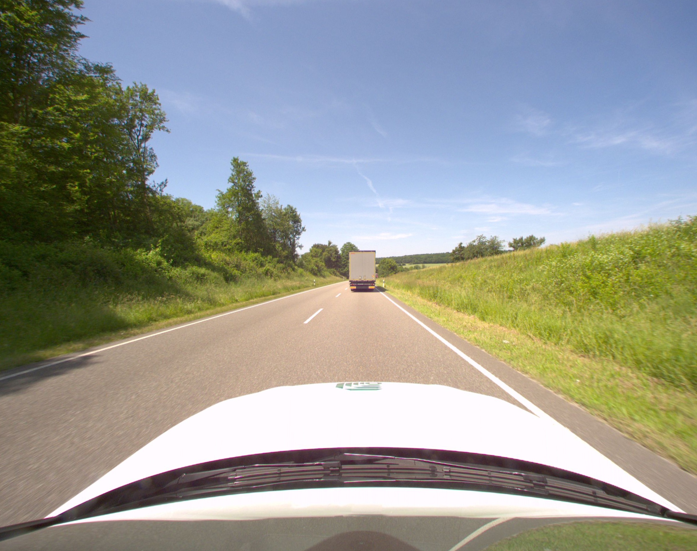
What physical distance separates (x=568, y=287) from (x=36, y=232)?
29.1 meters

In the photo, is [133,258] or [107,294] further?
[133,258]

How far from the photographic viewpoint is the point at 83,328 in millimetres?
8516

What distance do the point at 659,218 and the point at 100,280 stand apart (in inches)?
1049

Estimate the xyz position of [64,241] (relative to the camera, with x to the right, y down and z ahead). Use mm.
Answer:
(-17788, -2118, 18229)

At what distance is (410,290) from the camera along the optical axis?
24.1m

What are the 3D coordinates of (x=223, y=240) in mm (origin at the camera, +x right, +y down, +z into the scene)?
(-18112, -5019, 41723)

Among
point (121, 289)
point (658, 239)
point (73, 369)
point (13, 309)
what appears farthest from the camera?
point (121, 289)

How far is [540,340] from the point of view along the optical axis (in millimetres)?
6455

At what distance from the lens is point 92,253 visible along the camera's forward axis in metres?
14.4

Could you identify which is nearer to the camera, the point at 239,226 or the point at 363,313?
the point at 363,313

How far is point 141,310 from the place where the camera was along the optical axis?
1104 centimetres

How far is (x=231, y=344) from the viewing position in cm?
648

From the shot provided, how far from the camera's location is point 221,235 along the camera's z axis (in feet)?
142

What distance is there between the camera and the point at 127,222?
27.0 meters

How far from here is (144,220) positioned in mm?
27482

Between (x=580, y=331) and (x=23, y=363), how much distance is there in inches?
410

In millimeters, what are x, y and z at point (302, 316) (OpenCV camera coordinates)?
(-1758, 1542, 10954)

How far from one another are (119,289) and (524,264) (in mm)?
21569

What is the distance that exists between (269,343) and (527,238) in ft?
250

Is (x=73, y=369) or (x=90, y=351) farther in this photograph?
(x=90, y=351)

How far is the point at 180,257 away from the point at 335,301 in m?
14.5

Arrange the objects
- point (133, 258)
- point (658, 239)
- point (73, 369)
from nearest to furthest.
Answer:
point (73, 369)
point (658, 239)
point (133, 258)
